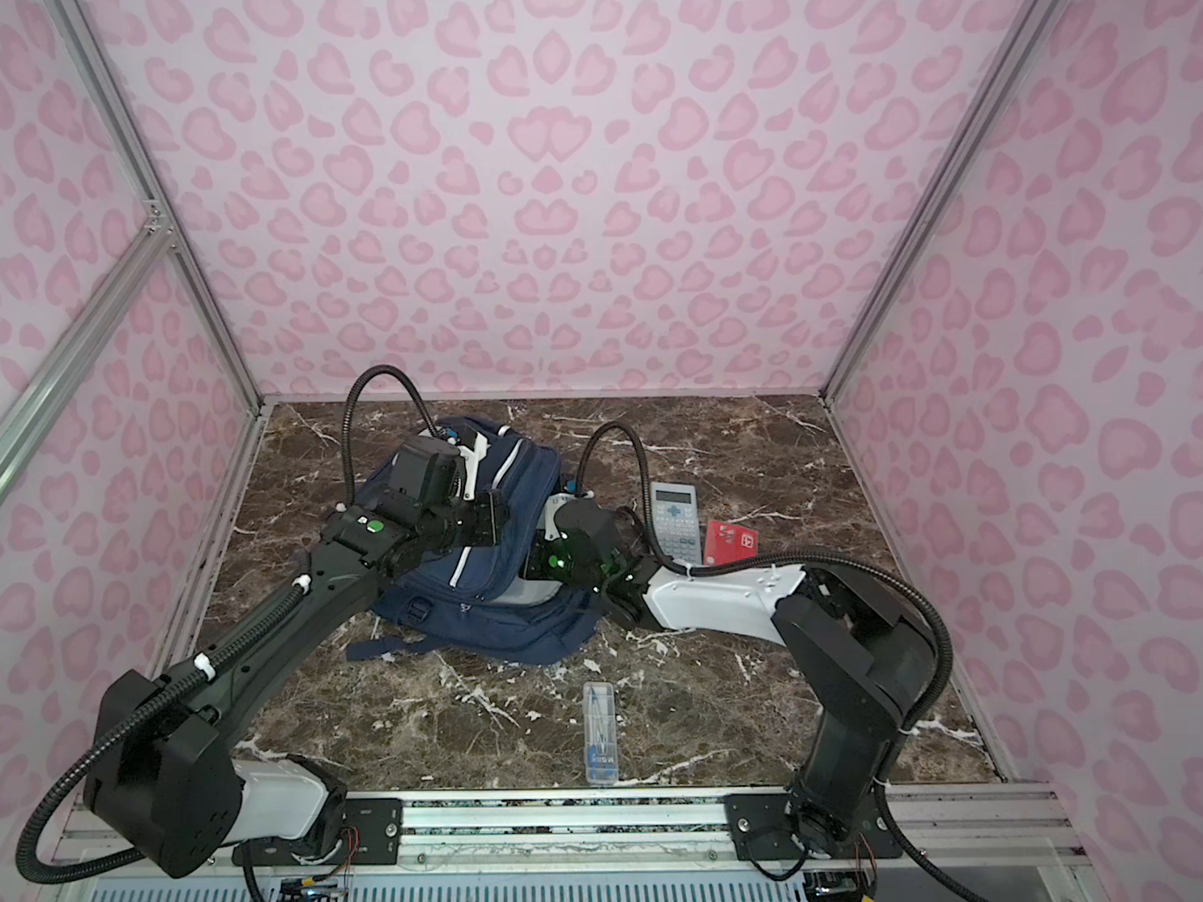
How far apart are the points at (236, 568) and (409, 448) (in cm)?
54.7
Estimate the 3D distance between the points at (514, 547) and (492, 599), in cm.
7.9
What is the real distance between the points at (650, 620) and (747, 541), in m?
0.41
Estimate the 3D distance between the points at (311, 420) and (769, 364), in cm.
92.2
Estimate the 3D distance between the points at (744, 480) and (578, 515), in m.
0.51
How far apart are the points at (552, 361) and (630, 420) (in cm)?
19.4
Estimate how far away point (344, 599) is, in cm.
53.0
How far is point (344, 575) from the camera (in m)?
0.53
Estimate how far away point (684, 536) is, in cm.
100.0
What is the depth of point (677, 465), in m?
1.12
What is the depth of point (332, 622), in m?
0.53
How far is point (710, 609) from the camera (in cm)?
59.4
